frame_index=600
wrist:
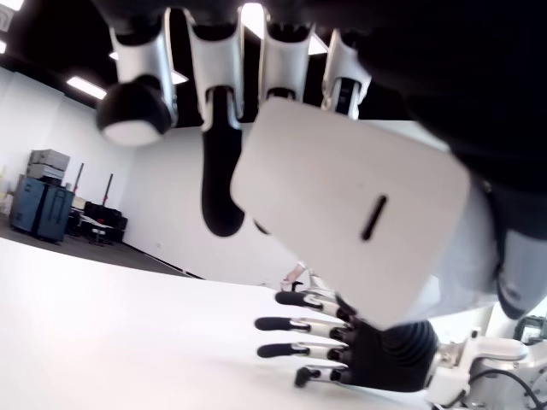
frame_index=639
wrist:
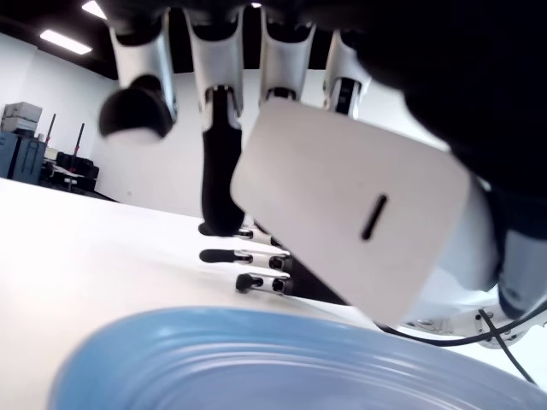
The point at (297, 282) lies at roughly 28.1 cm from the camera.
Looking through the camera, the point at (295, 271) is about 28.1 cm away.
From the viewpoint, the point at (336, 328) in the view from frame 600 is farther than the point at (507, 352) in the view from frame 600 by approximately 8.4 cm.
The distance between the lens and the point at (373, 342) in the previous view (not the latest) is 23.6 cm.
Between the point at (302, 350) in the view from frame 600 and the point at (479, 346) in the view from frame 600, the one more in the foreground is the point at (479, 346) in the view from frame 600.
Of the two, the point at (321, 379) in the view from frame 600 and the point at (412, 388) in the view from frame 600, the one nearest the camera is the point at (412, 388) in the view from frame 600.
